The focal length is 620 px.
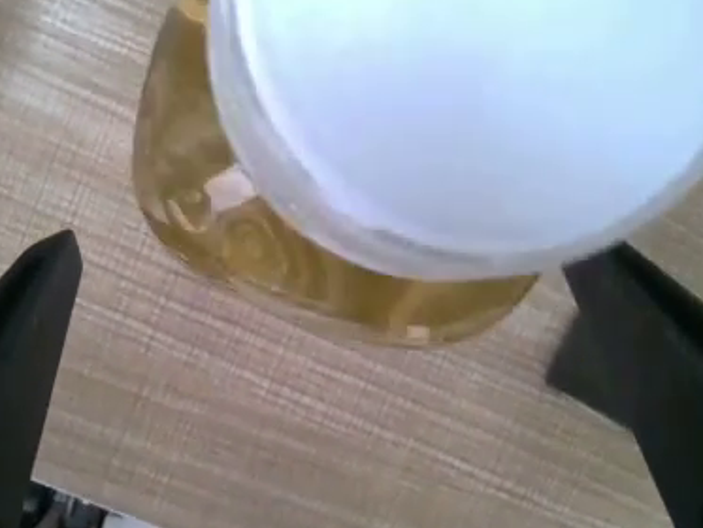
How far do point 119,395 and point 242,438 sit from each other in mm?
47

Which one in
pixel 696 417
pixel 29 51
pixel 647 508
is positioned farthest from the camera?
pixel 647 508

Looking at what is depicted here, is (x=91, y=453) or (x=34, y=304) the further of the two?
(x=91, y=453)

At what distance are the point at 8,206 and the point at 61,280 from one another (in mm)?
121

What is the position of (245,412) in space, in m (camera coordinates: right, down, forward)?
(-0.039, 0.054, 0.221)

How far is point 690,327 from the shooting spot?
0.097 m

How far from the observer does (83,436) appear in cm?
21.0

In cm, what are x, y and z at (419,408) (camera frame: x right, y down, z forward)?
(2.4, 5.4, 23.2)

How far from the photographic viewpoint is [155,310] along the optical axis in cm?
21.3

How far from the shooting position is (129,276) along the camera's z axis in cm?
21.1

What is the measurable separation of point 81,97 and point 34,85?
0.017 m

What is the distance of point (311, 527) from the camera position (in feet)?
0.744

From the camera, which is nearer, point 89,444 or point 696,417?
point 696,417

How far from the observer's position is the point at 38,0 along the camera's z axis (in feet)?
0.663

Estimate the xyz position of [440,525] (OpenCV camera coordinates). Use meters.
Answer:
(0.033, 0.099, 0.236)

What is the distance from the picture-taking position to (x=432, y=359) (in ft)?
0.761

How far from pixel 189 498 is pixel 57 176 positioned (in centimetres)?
12.7

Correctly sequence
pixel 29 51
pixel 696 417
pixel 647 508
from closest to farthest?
pixel 696 417 → pixel 29 51 → pixel 647 508

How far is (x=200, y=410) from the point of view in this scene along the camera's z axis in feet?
0.714

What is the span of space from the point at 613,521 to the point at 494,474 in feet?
0.171

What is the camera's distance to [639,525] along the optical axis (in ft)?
0.824

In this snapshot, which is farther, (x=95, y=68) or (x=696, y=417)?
(x=95, y=68)
